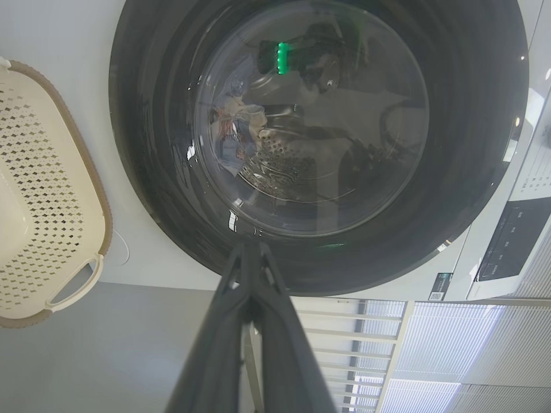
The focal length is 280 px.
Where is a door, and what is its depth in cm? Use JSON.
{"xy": [150, 171], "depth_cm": 36.2}
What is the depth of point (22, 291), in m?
0.358
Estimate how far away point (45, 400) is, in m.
0.440
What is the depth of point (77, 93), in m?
0.360
